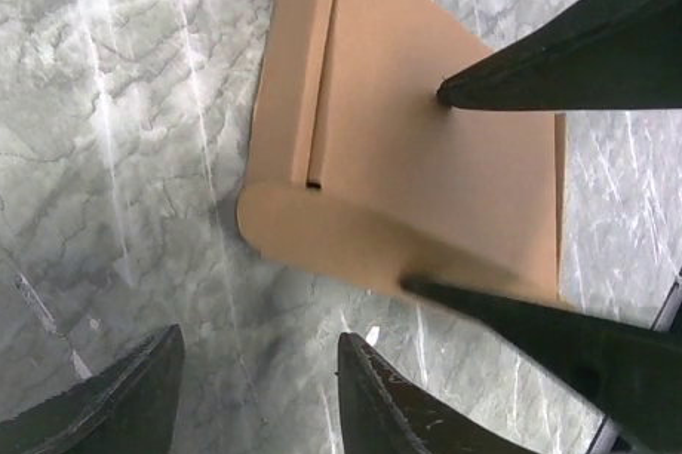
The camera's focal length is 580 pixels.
The image puts the sharp brown cardboard paper box at (375, 183) at a depth of 16 centimetres.
The sharp brown cardboard paper box at (375, 183) has a width of 9 centimetres.
